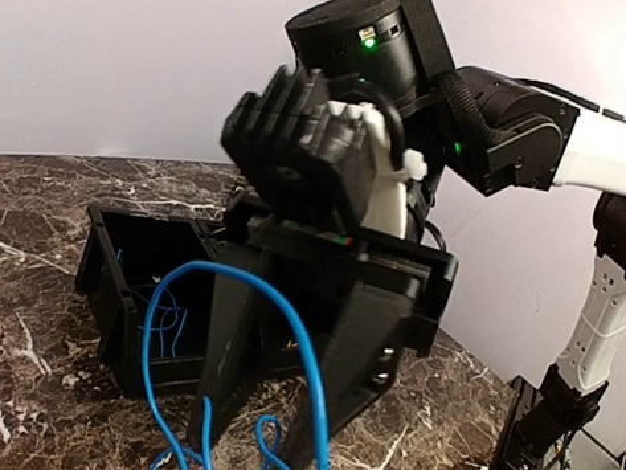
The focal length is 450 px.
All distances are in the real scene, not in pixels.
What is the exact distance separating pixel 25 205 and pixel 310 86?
1.566 ft

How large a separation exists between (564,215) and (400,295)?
0.688m

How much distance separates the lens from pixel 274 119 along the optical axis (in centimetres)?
10.9

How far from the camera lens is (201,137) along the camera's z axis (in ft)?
2.795

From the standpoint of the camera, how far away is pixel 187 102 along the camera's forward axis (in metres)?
0.771

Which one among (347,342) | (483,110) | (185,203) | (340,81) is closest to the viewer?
(347,342)

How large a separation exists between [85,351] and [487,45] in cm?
81.2

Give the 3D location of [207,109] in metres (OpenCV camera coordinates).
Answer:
(-0.197, -0.236, 0.815)

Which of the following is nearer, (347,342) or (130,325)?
(347,342)

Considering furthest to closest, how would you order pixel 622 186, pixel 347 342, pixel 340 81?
pixel 622 186
pixel 340 81
pixel 347 342

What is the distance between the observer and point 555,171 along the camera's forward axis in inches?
9.97

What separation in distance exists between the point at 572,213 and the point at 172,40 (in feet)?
2.407

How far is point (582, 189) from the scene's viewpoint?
69.5 cm

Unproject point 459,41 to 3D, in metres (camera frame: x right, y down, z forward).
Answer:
(0.283, -0.374, 0.794)

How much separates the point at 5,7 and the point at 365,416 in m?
0.645

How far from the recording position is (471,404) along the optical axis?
0.598 m

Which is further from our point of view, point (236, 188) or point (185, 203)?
point (236, 188)

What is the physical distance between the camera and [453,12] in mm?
794

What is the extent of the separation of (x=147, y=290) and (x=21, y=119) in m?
0.335

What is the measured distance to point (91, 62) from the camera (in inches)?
22.56

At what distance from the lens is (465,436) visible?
517 mm

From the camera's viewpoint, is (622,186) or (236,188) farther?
(236,188)

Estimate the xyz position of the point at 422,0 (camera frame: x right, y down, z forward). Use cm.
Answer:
(5.3, -11.3, 19.6)
